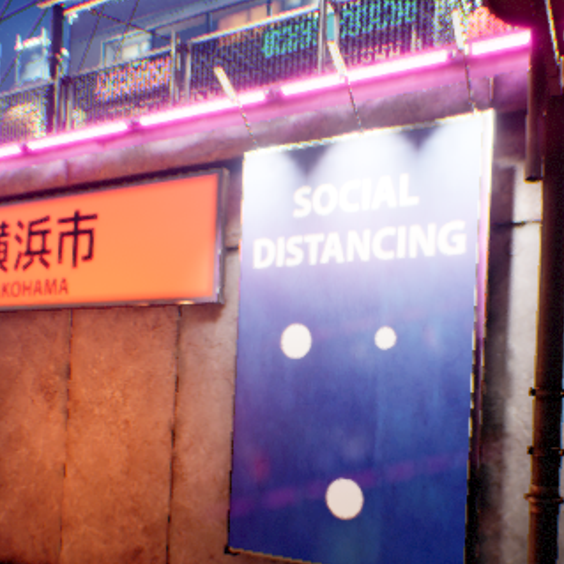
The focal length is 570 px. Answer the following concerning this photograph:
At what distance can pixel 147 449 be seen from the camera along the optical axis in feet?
24.9

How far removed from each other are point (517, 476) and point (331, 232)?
122 inches

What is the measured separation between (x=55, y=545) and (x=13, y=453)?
5.39 feet

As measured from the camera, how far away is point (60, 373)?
8749 mm

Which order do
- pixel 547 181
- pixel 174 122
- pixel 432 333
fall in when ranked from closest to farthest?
pixel 547 181
pixel 432 333
pixel 174 122

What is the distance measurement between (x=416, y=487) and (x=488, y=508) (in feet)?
2.96

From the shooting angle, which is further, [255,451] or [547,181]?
[255,451]

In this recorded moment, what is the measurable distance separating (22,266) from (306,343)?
17.9 ft

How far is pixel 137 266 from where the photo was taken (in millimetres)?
8095

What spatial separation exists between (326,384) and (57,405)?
4.88 meters

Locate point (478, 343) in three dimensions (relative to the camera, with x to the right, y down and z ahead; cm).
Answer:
(178, 56, 494)

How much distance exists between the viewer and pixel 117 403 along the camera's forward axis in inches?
317

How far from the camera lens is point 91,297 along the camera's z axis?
8.46 metres

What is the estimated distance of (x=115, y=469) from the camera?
7.84 metres

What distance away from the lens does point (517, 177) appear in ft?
18.7

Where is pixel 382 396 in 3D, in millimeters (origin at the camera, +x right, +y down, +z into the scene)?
(976, 1116, 5294)

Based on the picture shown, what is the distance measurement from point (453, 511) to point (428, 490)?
0.29m

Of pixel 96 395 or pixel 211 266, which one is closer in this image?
pixel 211 266

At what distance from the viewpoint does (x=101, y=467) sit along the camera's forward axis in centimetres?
799

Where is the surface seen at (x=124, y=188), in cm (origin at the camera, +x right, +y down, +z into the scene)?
(-208, -118, 847)

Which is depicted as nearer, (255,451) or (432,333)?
(432,333)

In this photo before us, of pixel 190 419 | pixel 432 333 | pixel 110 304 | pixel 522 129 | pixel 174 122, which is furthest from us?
pixel 174 122

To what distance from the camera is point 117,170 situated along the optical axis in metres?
8.51
